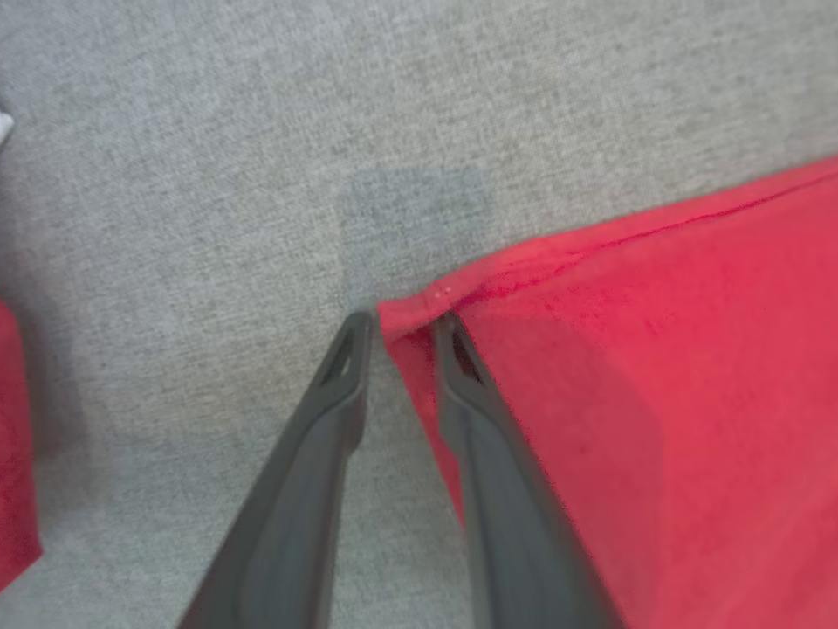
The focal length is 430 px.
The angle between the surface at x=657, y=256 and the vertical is 87 degrees.
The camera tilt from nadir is 11 degrees.
